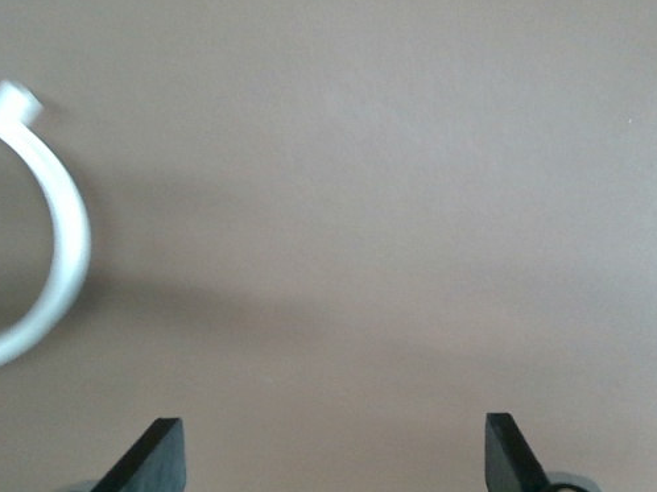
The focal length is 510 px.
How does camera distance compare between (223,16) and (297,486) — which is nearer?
(223,16)

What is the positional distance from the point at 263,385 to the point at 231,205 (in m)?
0.126

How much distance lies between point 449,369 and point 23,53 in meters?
0.336

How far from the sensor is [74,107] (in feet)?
0.975

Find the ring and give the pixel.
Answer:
(61, 242)

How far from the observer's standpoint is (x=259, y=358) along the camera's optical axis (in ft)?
1.148

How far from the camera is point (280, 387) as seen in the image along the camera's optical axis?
357 mm

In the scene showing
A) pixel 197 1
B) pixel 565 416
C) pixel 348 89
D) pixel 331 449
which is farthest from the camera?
pixel 565 416

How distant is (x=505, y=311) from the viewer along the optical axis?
376 millimetres

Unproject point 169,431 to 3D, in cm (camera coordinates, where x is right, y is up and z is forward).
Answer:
(-4.3, -5.1, 14.4)

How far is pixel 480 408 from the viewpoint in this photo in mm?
391

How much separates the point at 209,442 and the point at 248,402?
38 millimetres

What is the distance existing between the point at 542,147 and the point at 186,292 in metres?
0.263

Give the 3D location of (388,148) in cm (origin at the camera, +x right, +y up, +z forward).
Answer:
(4.0, 6.4, 33.3)

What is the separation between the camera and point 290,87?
0.315 m

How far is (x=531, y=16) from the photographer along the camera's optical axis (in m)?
0.330

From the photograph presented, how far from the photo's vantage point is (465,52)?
0.328 m

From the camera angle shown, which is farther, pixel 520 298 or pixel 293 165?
pixel 520 298
